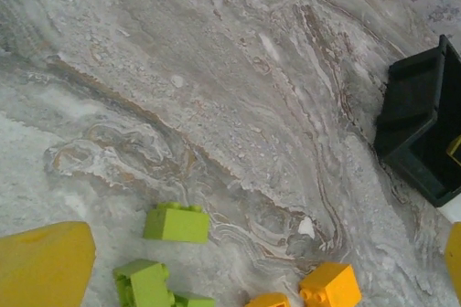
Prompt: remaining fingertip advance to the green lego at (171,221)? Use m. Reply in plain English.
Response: The along-axis distance from the fingertips to the green lego at (171,221) works out to 0.103 m.

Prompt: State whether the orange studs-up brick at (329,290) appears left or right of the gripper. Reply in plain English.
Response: The orange studs-up brick at (329,290) lies to the gripper's right.

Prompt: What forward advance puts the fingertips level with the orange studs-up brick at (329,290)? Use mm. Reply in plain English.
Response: The approach-axis offset between the TCP and the orange studs-up brick at (329,290) is 135 mm.

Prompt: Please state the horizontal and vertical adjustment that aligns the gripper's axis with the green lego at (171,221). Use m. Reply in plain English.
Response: The alignment correction needed for the green lego at (171,221) in the gripper frame is 0.061 m left and 0.090 m down.

